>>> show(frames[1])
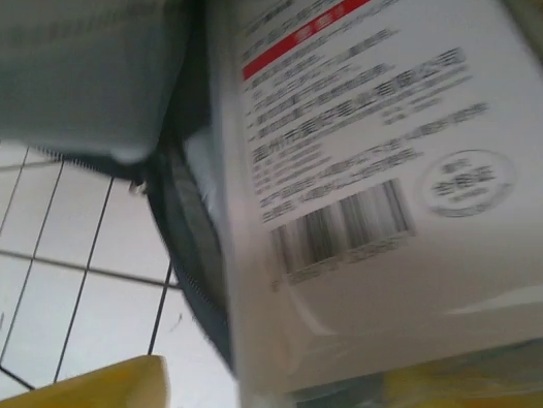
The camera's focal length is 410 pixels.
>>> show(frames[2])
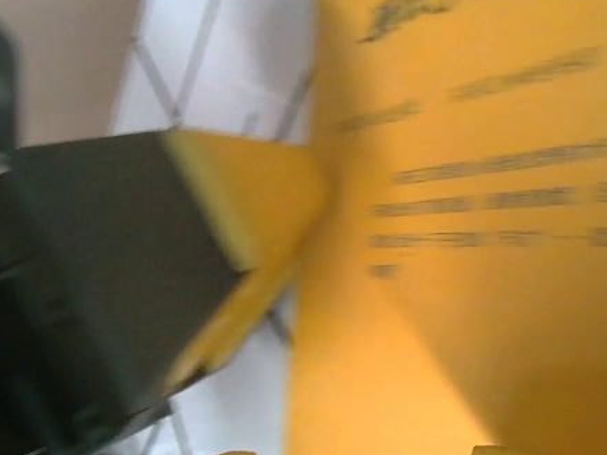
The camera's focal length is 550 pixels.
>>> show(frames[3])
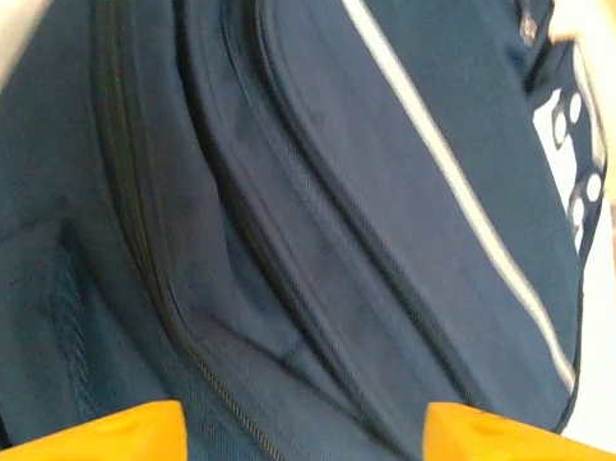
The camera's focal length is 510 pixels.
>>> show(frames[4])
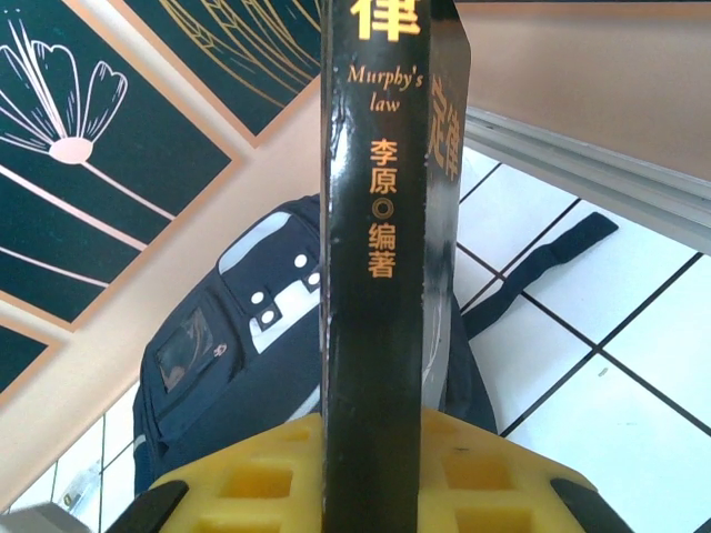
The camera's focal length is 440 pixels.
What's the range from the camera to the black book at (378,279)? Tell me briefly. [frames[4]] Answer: Roughly 0.057 m.
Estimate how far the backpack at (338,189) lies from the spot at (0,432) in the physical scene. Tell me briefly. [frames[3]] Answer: ~0.127 m
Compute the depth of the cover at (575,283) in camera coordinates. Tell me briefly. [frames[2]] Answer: I'd estimate 0.087 m.
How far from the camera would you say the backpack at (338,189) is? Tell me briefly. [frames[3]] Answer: The camera is 0.161 m from the backpack at (338,189).
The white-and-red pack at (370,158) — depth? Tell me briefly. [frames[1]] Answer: The depth is 0.094 m.
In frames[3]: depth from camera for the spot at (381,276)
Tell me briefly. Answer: About 0.171 m from the camera.
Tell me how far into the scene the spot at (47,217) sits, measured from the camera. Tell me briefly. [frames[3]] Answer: It's roughly 0.152 m from the lens.
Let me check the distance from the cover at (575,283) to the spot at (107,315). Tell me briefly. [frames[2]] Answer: Close to 0.087 m.
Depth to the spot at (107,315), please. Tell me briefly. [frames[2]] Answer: That's 0.111 m.
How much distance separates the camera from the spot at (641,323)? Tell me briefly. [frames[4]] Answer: It's 0.285 m away.
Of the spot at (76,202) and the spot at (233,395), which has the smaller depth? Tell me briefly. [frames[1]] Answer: The spot at (233,395) is closer.
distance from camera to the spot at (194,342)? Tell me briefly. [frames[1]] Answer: It's roughly 0.230 m from the lens.
